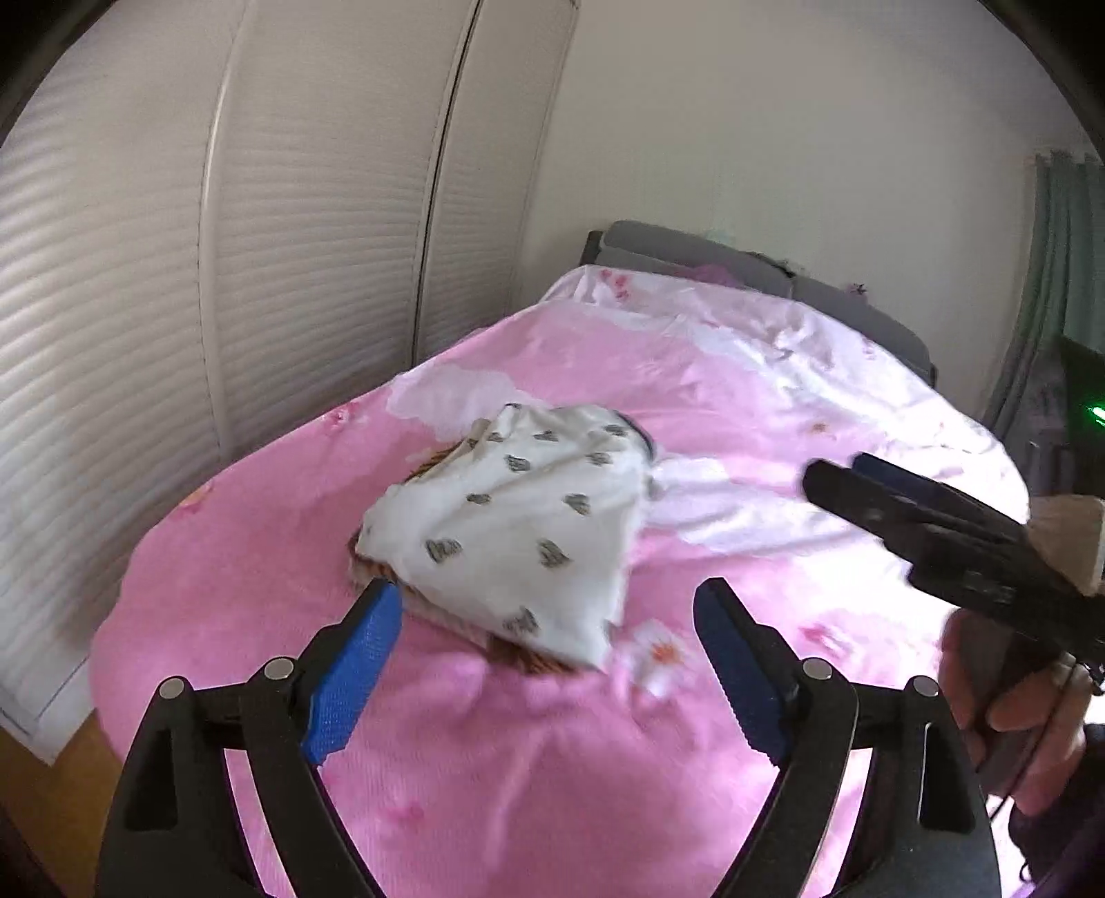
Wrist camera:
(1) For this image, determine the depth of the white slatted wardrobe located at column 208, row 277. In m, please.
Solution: 0.586 m from the camera.
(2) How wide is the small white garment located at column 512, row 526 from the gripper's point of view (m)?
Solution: 0.161 m or so.
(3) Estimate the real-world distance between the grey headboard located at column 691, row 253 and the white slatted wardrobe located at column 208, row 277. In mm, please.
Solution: Around 1755 mm.
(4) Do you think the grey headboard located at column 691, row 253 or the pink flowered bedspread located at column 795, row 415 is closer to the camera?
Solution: It looks like the pink flowered bedspread is nearer.
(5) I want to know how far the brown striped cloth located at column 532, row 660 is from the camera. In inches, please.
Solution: The depth is 10.5 in.
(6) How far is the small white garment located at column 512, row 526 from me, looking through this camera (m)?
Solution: The camera is 0.280 m from the small white garment located at column 512, row 526.
